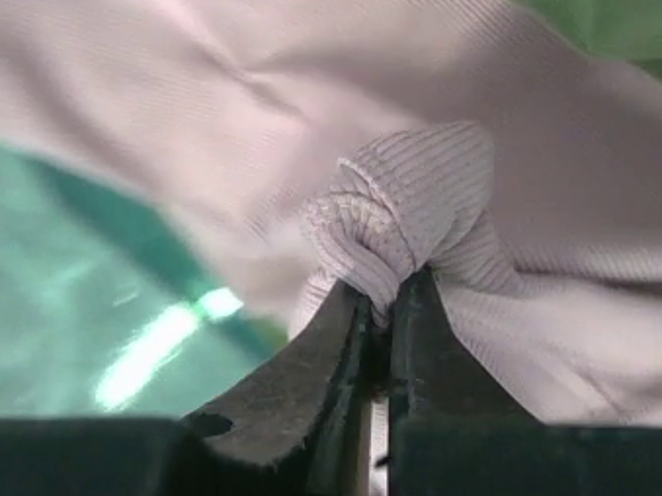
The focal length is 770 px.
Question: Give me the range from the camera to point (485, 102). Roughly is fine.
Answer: 0.20 m

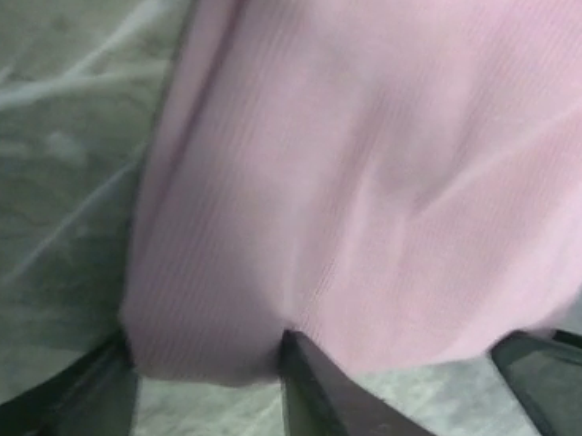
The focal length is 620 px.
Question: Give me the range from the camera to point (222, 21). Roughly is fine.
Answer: 0.12 m

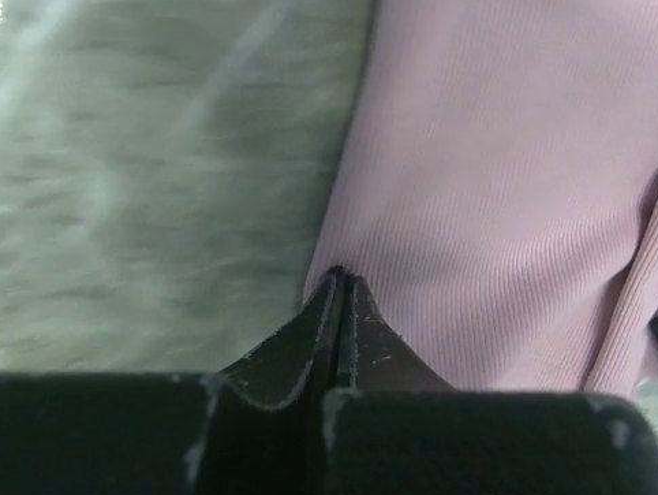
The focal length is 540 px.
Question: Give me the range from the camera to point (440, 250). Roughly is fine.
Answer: 0.15 m

